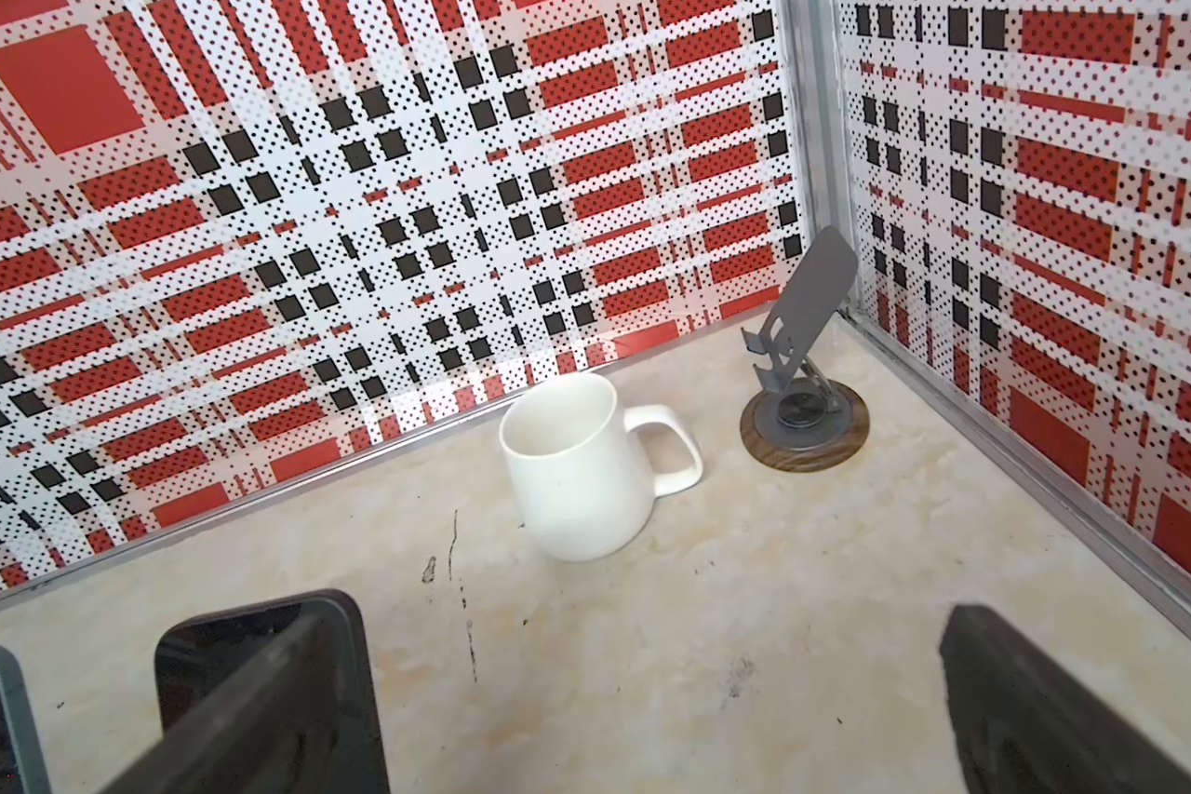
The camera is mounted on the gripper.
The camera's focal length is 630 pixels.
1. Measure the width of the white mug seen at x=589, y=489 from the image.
approx. 10.7cm
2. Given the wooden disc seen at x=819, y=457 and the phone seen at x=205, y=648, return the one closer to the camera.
the phone
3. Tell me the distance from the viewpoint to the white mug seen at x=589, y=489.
approx. 38.7cm
